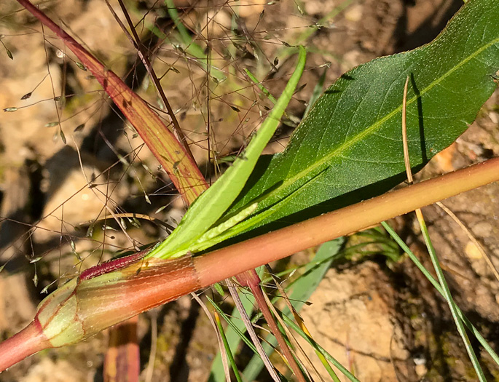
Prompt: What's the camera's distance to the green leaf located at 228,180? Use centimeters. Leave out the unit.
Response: 8.7

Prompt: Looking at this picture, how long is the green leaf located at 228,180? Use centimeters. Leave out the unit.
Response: 3.8

